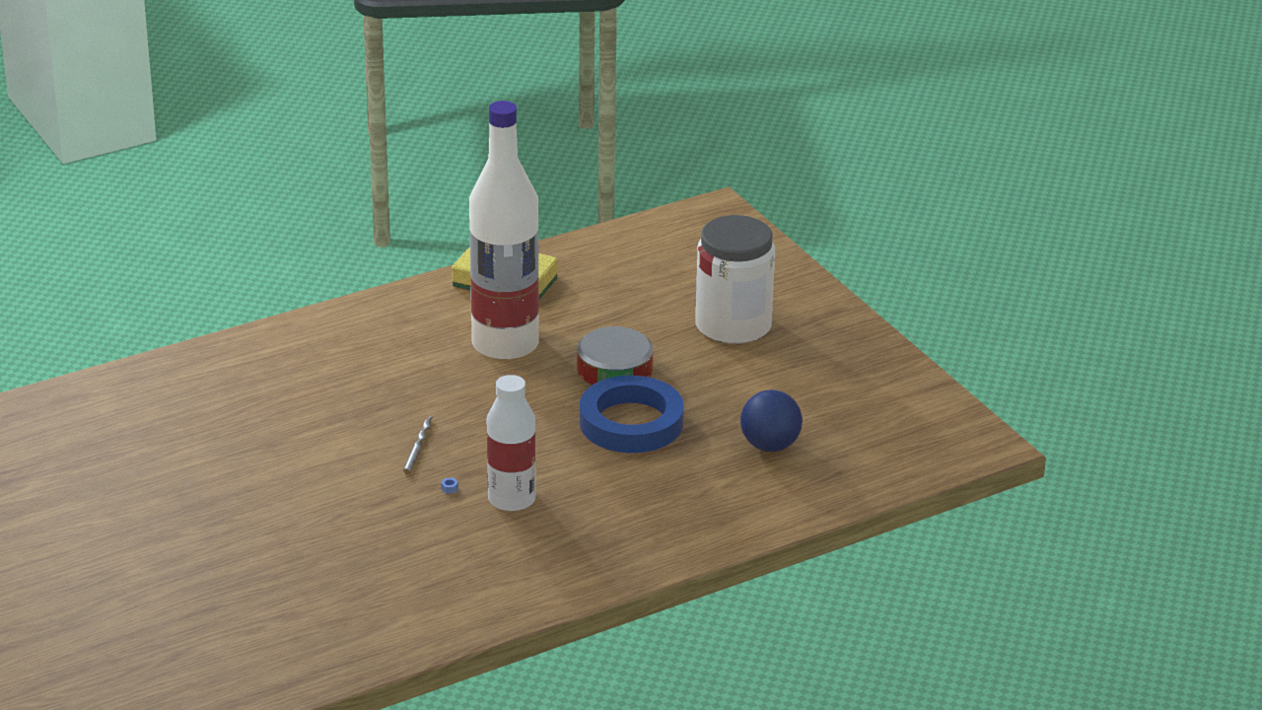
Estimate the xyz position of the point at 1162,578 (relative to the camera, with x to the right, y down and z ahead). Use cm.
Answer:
(76.6, 32.2, 423.1)

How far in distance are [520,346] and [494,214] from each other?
0.577 feet

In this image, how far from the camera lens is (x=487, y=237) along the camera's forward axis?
322.1 cm

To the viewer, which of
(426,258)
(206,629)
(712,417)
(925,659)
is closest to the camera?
(206,629)

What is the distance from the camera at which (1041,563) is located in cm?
425.6

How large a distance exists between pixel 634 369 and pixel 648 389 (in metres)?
0.034

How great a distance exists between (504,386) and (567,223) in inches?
80.46

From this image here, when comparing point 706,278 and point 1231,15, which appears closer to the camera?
point 706,278

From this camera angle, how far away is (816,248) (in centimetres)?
497.6

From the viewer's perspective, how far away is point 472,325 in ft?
10.866

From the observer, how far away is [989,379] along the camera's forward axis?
4652 millimetres

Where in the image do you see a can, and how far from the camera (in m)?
(613,354), 3.252 m

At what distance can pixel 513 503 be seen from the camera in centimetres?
306.2

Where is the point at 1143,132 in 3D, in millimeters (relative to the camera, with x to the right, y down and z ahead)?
(928, -403, 5324)

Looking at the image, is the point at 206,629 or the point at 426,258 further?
the point at 426,258

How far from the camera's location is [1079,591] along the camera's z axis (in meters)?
4.204

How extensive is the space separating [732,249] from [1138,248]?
1.877m

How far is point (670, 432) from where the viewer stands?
3165 millimetres
